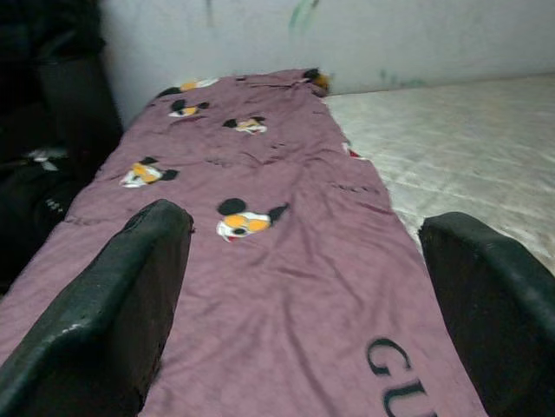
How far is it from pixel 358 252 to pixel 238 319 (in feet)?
0.637

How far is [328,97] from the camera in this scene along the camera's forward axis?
1.270 meters

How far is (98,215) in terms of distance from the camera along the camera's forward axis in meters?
0.700

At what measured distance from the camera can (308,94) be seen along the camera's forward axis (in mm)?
1188

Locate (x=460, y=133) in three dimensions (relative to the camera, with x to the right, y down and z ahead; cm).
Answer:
(47.5, -18.7, 90.5)

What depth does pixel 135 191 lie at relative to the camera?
0.763m

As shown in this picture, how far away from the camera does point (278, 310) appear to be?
17.19 inches

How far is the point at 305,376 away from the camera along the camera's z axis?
35.8 cm

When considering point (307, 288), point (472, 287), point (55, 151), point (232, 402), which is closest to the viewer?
point (472, 287)

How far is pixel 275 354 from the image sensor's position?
38.4 cm

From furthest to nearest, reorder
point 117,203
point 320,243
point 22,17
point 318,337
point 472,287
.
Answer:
point 22,17 > point 117,203 > point 320,243 > point 318,337 > point 472,287

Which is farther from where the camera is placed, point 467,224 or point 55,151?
point 55,151

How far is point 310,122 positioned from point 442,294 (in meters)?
0.938

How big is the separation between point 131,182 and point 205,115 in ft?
1.217

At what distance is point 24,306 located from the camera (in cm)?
50.8

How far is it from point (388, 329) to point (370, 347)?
0.031 meters

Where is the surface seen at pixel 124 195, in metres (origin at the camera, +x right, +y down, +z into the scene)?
(-0.323, -0.022, 0.754)

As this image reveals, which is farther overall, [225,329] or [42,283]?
[42,283]

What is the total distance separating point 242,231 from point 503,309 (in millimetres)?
540

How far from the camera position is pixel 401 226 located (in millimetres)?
581

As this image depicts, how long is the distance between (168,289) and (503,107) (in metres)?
1.226

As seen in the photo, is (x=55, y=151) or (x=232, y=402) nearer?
(x=232, y=402)

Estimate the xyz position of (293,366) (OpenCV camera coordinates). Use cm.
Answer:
(1.8, 16.6, 36.9)
